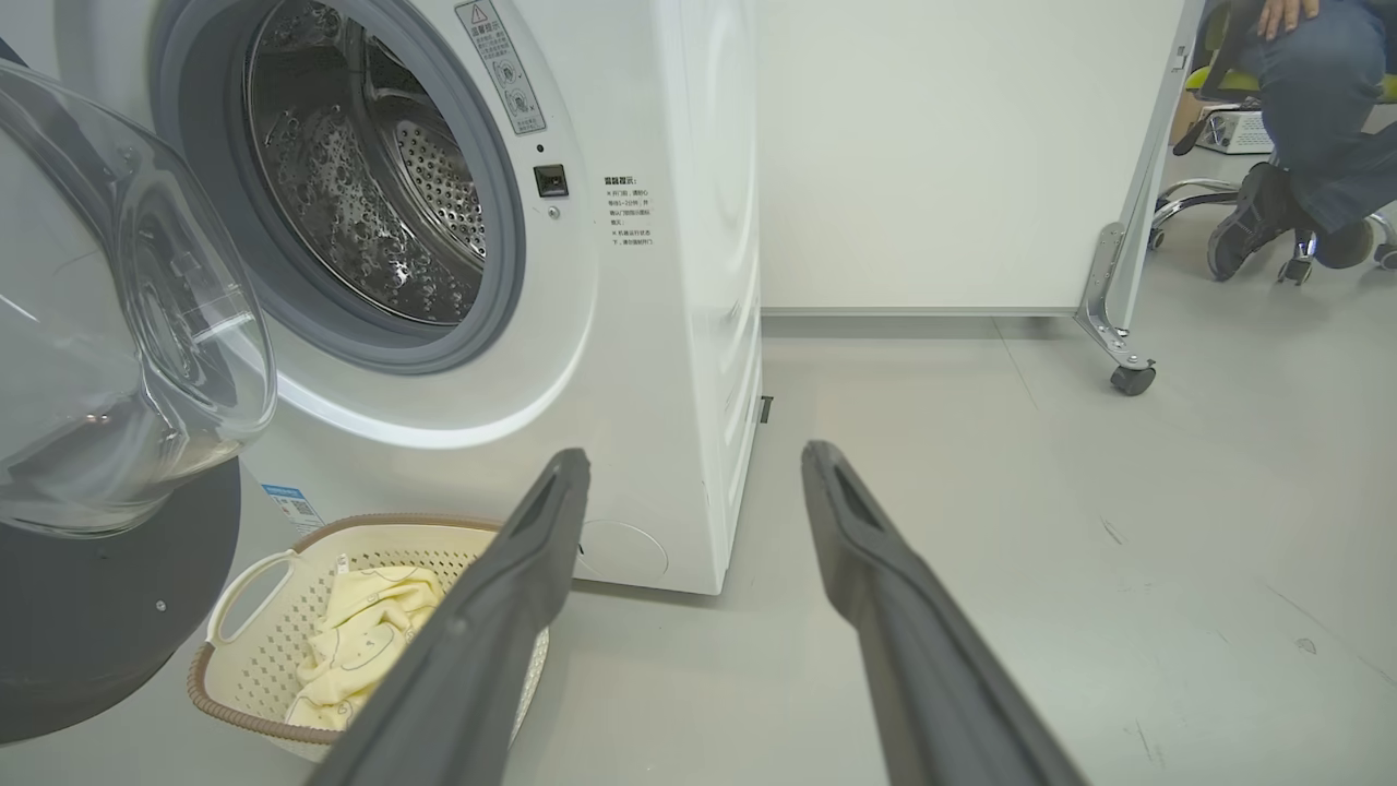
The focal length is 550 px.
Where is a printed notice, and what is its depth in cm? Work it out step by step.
Location: (628, 198)
Opposite edges: (627, 176), (630, 246)
Size in the image = √((630 - 627)² + (246 - 176)²) = 70 px
True size ≈ 4.5 cm
Depth = focal length · true size / size in the image = 550 · 4.5 / 70 = 35.4 cm
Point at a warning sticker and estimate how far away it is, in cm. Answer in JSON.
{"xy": [511, 78], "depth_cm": 34.7}
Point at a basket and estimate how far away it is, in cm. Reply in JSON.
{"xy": [245, 686], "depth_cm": 48.0}
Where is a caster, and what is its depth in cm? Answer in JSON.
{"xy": [1132, 380], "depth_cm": 84.0}
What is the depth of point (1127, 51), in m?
0.753
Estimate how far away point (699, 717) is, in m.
0.508
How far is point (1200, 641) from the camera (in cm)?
51.6
